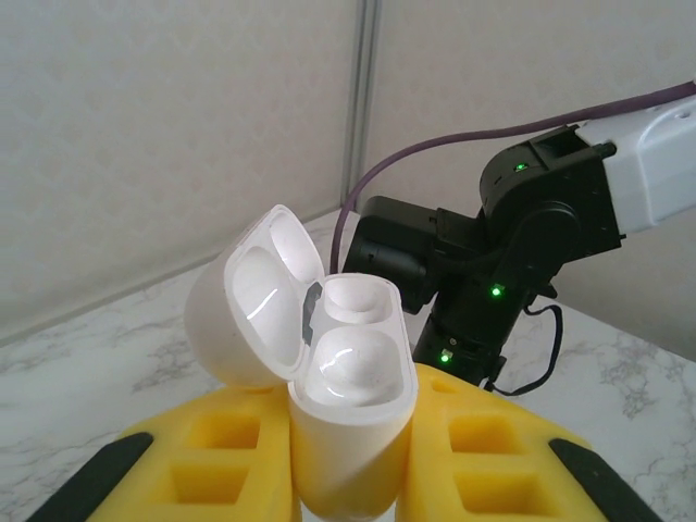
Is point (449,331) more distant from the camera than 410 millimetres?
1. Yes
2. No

2

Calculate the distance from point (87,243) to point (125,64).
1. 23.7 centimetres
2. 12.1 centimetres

1

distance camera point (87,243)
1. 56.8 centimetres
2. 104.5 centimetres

1

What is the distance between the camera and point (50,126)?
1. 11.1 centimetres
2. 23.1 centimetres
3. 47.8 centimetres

3

